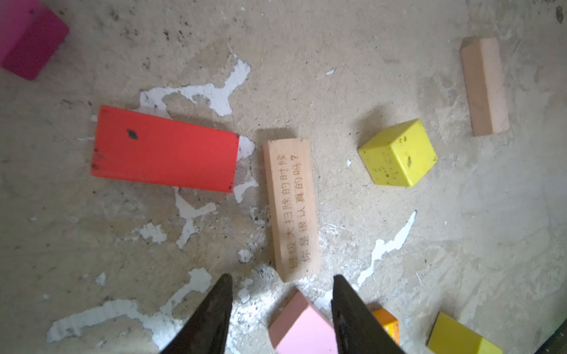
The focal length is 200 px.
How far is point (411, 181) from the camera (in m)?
0.121
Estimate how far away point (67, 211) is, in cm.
9.3
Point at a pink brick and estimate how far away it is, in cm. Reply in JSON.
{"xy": [302, 332], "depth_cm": 11.5}
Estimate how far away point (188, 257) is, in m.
0.109
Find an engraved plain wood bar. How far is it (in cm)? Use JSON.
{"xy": [286, 152], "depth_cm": 11.2}
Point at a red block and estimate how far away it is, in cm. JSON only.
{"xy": [148, 149], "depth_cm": 9.0}
